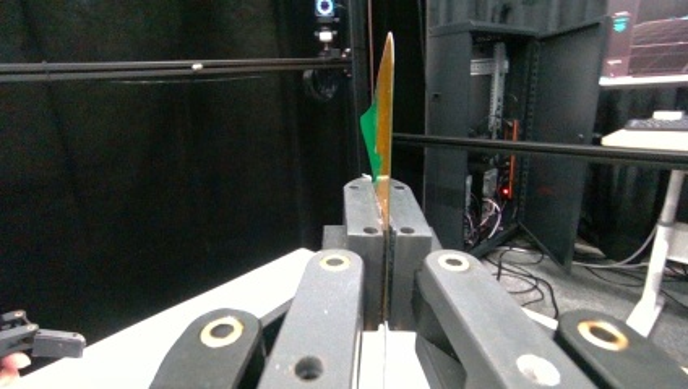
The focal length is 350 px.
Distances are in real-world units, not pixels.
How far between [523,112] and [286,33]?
4.073ft

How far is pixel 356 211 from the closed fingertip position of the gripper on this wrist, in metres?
0.02

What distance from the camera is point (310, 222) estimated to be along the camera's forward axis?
1.56 metres

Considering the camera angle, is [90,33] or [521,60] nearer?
[90,33]

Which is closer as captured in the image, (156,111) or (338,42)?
(156,111)

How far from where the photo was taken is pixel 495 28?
4.791 ft

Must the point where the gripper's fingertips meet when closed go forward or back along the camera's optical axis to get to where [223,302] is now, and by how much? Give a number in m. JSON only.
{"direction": "forward", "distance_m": 0.436}

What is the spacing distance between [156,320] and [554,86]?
1714 mm

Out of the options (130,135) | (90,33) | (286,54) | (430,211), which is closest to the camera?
(90,33)

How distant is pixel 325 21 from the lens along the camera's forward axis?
1345 millimetres

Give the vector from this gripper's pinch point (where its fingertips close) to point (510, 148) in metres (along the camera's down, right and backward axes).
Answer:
(-0.143, 0.487, -0.933)

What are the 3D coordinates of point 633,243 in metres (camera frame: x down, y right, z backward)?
(0.229, 1.336, -1.610)

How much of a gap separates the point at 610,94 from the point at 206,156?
69.54 inches

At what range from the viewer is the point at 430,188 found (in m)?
1.59

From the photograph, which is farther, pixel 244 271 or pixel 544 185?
pixel 544 185

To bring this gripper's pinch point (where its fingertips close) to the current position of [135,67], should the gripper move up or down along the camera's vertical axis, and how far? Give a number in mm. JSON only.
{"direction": "up", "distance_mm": 354}

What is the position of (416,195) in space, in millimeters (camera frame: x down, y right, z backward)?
(5, 319, -1551)

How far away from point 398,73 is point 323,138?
404 mm

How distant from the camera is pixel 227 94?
1221mm

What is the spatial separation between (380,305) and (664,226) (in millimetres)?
1604

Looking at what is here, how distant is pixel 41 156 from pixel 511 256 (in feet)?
6.50

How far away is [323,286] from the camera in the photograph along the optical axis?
6.5 centimetres

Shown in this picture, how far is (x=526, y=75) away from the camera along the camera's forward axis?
68.01 inches

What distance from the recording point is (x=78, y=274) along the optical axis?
1043 mm

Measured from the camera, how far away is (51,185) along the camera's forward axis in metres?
0.96

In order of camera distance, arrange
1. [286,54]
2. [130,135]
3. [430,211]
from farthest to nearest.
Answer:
[430,211] → [286,54] → [130,135]

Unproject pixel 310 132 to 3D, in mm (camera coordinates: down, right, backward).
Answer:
(-258, -136, -1467)
